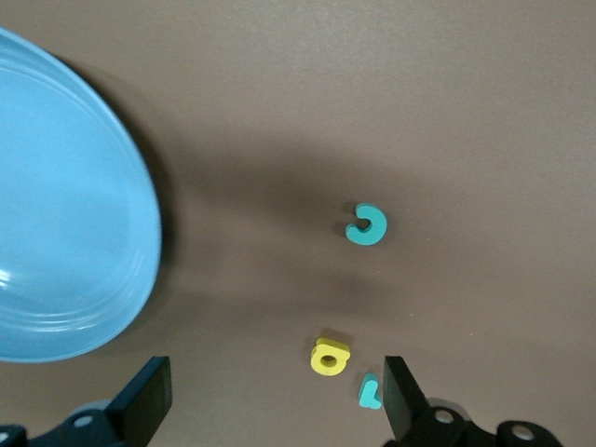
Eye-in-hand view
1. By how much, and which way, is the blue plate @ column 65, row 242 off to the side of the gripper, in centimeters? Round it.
Left by 14 cm.
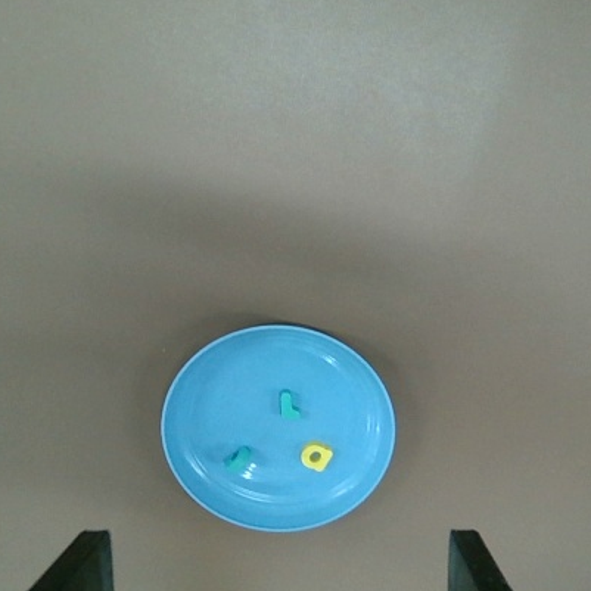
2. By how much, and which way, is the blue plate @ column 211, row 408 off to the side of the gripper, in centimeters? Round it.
Left by 8 cm.
